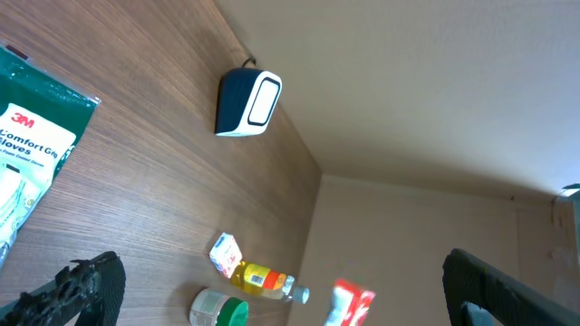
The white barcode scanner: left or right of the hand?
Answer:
For the white barcode scanner, it's left.
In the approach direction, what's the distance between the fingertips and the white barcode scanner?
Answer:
Around 39.8cm to go.
